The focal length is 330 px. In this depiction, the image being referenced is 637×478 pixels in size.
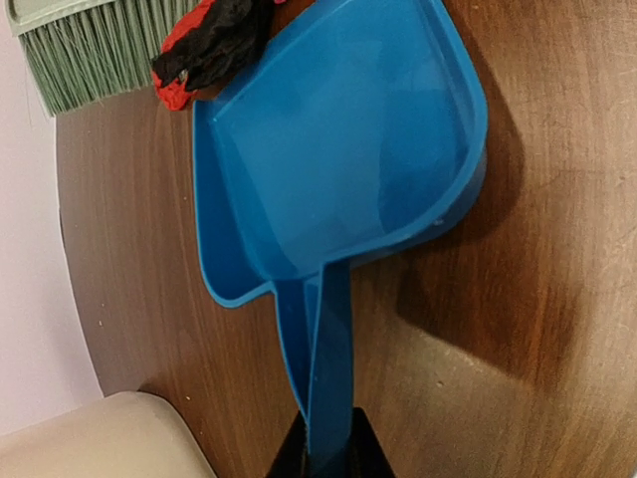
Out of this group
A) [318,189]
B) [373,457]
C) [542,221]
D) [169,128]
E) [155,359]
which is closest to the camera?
[373,457]

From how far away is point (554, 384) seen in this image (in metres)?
0.090

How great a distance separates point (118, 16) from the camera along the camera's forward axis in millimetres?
122

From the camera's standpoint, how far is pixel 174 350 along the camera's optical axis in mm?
243

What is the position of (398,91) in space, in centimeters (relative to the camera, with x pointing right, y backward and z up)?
(2.3, -9.8, 5.1)

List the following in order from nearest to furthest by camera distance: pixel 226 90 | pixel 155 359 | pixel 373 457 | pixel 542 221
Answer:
pixel 373 457, pixel 542 221, pixel 226 90, pixel 155 359

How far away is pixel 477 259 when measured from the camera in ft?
0.330

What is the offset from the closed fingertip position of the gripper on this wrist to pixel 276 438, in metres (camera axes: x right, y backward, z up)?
(-0.033, -0.095, -0.067)

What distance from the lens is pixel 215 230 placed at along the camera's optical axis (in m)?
0.134

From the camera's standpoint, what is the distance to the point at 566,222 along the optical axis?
0.268 feet

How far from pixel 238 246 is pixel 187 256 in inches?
3.14

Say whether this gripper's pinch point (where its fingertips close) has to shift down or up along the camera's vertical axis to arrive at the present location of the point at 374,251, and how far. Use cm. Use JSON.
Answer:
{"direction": "up", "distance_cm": 5.2}

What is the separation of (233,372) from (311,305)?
0.133m

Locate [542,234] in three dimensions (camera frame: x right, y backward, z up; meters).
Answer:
(0.065, -0.087, 0.004)

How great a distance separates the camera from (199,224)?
0.427ft

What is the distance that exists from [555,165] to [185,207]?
0.615 feet

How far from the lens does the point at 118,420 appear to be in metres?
0.242

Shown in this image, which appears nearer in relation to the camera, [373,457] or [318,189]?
[373,457]

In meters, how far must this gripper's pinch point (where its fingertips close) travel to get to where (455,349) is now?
0.051

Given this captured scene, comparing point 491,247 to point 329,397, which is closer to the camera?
point 329,397

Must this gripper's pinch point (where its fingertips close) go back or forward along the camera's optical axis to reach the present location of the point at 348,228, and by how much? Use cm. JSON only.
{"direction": "forward", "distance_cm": 2.1}

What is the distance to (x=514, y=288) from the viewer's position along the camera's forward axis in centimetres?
9.5

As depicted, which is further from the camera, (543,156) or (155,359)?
(155,359)

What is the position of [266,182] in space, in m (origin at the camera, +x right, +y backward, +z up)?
(-0.026, -0.138, 0.028)

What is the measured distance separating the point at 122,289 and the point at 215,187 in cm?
22.4

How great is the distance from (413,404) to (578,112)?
122 millimetres

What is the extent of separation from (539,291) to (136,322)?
32.4cm
